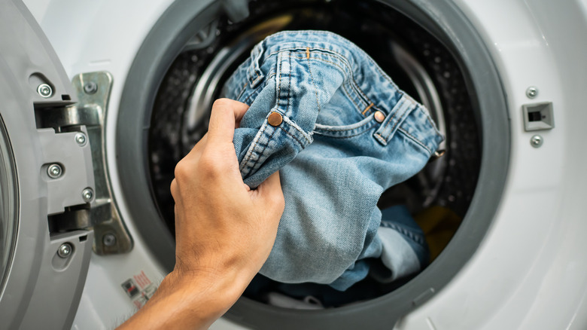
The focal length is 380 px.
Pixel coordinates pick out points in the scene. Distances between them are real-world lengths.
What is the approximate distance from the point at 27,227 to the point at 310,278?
38cm

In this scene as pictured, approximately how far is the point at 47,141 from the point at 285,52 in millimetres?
340

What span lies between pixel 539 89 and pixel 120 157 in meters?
0.65

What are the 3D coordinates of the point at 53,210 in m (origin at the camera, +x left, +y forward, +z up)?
(0.32, 0.51, -0.06)

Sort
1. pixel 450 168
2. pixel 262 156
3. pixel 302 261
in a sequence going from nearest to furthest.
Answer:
pixel 262 156 → pixel 302 261 → pixel 450 168

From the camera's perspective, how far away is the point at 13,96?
469mm

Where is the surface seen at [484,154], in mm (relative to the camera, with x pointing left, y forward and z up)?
(-297, 592, 17)

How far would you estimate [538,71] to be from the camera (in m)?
0.57

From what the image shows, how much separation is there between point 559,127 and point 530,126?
0.14ft

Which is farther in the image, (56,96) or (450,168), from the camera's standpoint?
(450,168)

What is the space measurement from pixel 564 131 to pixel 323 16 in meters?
0.52

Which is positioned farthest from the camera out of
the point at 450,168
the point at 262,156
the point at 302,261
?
the point at 450,168

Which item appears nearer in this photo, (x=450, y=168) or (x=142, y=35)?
(x=142, y=35)

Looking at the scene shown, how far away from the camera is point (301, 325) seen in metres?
0.62

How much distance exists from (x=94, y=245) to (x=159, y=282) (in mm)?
124

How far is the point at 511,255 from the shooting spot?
58 cm

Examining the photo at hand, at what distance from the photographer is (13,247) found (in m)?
0.48

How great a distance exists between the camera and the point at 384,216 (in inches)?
30.8

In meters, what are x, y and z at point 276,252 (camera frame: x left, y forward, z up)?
(0.02, 0.55, -0.13)

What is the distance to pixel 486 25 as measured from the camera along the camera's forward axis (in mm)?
583

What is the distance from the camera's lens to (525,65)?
574mm

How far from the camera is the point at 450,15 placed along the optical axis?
0.59 meters

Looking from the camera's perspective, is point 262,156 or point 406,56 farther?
point 406,56
